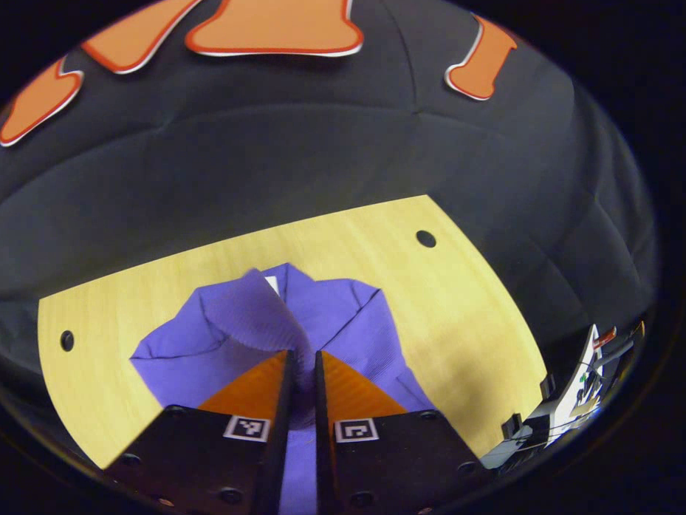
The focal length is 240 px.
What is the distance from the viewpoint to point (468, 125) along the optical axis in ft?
1.221

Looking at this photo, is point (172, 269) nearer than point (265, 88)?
No

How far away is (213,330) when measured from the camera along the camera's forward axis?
351mm

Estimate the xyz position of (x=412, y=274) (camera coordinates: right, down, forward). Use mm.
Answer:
(156, 41, 509)

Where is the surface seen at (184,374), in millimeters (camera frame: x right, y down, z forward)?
(-258, 227, 286)

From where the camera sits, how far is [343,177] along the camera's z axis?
42.0cm

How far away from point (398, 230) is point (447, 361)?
36.5cm

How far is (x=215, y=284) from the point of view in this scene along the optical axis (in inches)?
16.19

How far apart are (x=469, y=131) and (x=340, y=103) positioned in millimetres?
340

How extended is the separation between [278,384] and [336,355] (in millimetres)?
301

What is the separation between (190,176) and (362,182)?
1.080 ft

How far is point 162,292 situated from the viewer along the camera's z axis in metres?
0.370

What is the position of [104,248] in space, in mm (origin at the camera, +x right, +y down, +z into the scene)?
(-400, -22, 246)

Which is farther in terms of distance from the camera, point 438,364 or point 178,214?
point 438,364

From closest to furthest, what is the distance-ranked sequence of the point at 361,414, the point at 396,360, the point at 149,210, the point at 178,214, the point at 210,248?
the point at 361,414 → the point at 149,210 → the point at 178,214 → the point at 396,360 → the point at 210,248

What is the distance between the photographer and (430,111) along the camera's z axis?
302 mm

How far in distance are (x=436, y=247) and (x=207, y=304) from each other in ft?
1.768

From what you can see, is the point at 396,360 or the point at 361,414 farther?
the point at 396,360

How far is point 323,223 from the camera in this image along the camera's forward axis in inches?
21.45

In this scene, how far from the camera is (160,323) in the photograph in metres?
0.336

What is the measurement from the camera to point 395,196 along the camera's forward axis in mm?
614

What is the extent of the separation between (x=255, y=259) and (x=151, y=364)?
0.324m

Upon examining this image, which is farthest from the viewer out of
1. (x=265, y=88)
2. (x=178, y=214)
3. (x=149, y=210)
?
(x=178, y=214)
